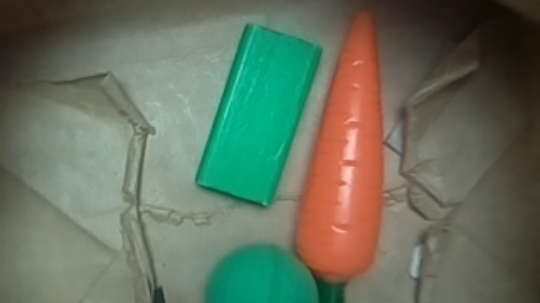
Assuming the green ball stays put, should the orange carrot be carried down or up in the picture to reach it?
down

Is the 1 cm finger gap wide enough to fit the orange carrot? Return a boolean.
false

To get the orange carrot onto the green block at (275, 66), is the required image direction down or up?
up

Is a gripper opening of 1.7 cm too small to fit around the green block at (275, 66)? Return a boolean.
true

